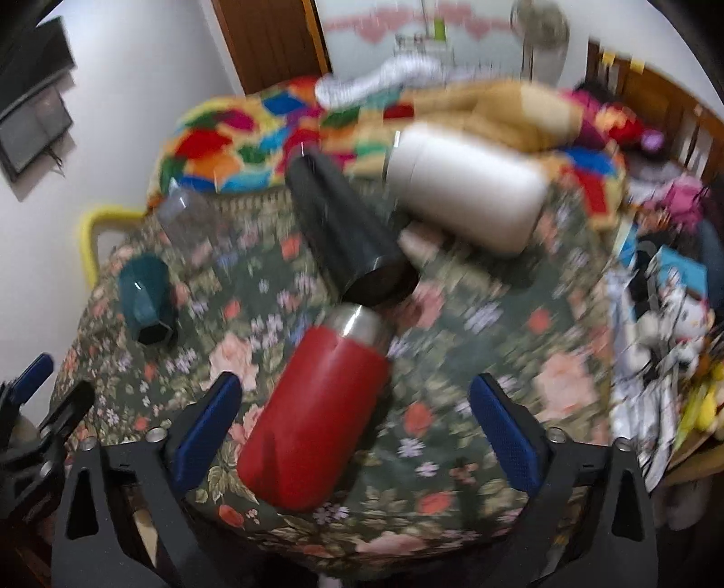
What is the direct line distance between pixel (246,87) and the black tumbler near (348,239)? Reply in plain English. The distance is about 111.2 inches.
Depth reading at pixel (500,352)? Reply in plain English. Estimated at 7.0 inches.
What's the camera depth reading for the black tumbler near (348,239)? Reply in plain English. Roughly 7.3 inches.
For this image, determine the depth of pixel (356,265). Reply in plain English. Roughly 6.8 inches.
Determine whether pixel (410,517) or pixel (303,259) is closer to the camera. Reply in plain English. Pixel (410,517) is closer.
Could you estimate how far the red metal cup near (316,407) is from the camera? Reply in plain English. Somewhere near 5.2 inches.
